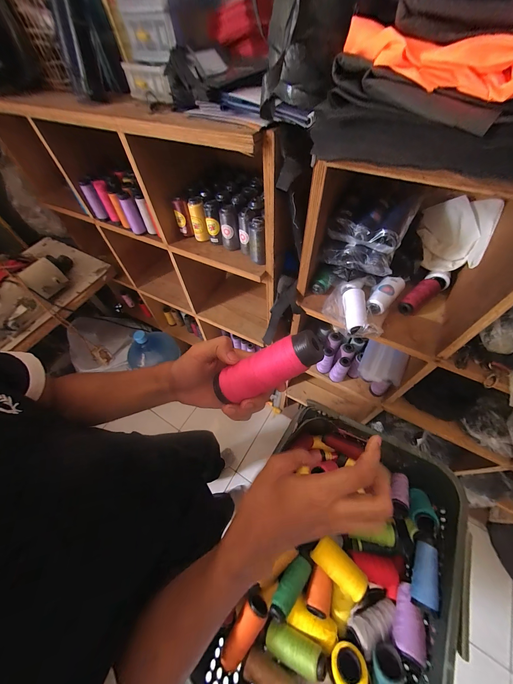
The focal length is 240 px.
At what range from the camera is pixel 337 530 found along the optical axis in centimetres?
20.8

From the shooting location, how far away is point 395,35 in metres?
0.24

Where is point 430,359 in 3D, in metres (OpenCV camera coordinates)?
(0.381, 0.038, 0.518)

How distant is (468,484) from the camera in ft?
2.80

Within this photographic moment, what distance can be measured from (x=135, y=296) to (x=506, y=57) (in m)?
1.45

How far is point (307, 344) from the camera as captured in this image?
0.21 meters

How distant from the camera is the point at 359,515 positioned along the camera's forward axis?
20.1 centimetres

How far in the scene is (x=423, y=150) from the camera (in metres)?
0.27

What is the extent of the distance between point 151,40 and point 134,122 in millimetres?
143

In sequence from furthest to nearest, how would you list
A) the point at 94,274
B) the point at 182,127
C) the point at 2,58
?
the point at 94,274, the point at 2,58, the point at 182,127

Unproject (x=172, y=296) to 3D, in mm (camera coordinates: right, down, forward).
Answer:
(-365, -199, 1024)

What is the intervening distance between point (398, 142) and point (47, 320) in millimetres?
1192

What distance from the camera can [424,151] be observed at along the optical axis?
26.8cm

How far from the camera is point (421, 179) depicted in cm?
30.9

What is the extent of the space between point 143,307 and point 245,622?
130.0 centimetres

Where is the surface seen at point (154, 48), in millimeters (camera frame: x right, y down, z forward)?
(-194, -557, 449)

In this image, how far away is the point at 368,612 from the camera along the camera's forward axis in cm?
47.4

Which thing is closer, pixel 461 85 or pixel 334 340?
pixel 461 85

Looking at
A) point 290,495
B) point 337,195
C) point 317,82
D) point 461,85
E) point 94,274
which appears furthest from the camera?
point 94,274

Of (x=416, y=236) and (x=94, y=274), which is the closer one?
(x=416, y=236)

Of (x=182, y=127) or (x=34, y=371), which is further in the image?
(x=182, y=127)

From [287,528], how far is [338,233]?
53.1 cm

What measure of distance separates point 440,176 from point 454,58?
100 mm
